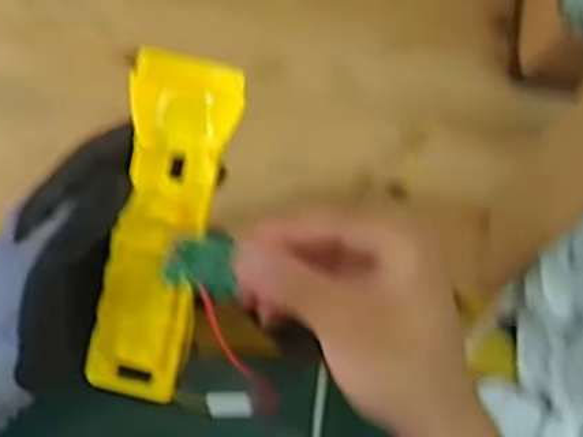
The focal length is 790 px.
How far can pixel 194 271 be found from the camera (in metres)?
0.311

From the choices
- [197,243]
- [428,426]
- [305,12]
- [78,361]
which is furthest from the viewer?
[305,12]

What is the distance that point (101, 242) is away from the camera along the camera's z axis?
14.23 inches

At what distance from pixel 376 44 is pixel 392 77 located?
25 millimetres

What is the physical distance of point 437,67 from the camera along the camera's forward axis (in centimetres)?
48.9

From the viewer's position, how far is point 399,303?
0.328 metres

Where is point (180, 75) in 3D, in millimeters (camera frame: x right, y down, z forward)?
(-50, -65, 355)

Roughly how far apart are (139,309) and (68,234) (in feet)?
0.202

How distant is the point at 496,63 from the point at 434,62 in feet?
0.128

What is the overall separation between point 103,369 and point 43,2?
238 millimetres

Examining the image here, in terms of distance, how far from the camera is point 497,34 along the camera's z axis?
503mm

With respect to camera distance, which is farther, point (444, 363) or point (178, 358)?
point (178, 358)

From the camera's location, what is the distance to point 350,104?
477 mm

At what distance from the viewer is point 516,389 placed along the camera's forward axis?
0.455 metres

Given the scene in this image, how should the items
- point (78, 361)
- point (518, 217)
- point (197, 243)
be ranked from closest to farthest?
point (197, 243) → point (78, 361) → point (518, 217)

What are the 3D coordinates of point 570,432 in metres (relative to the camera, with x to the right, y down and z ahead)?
(0.159, 0.122, 0.456)

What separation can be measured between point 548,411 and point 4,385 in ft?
0.978

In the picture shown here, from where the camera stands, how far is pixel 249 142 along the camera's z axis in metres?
0.487

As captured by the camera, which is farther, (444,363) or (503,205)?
(503,205)

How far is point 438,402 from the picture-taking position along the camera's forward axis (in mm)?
337

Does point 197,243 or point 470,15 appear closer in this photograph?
point 197,243

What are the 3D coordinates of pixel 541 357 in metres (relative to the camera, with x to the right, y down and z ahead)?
(0.142, 0.079, 0.452)

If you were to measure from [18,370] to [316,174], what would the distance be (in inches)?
8.19
